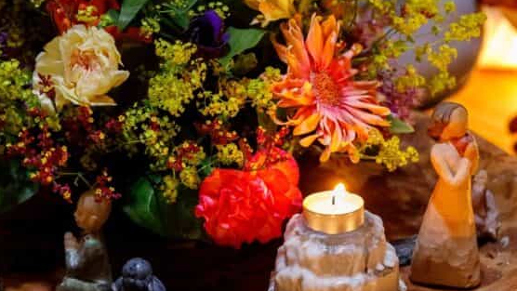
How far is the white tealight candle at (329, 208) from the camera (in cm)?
116.0
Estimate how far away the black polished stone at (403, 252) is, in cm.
127.4
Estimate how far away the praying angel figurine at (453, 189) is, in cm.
121.8
